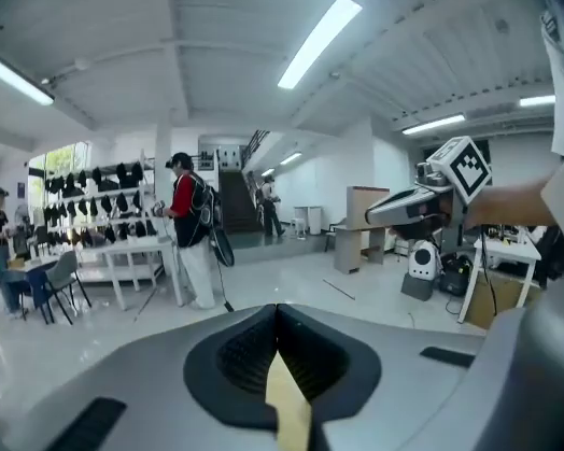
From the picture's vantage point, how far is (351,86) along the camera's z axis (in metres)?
1.955

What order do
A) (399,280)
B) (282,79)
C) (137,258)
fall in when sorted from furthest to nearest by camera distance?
(137,258), (399,280), (282,79)

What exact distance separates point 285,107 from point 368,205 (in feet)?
7.250

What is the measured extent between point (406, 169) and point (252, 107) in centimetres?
364.0

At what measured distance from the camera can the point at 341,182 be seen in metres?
3.667

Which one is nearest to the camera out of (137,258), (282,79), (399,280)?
(282,79)

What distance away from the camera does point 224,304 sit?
170.0 cm

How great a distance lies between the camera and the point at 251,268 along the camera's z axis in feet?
9.138

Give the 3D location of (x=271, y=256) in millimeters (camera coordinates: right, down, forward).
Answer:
(-208, 648, 3314)

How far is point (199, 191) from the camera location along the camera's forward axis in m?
1.427

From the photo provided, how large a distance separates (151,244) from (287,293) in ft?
5.480

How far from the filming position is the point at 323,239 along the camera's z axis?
3.777 meters

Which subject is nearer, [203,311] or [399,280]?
[203,311]

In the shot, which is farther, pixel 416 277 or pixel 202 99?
pixel 202 99

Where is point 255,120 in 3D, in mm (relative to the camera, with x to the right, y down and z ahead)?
(-475, -2000, 2742)

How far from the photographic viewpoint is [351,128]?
3133 millimetres

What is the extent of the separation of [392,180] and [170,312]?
438.0cm

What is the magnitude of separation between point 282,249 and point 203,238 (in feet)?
6.758

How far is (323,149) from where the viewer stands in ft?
13.376

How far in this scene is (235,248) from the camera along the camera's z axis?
3.136 meters

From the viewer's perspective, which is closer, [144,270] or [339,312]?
[339,312]

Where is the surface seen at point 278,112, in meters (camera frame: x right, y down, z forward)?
(-0.048, -2.154, 2.745)

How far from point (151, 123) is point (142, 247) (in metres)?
2.265
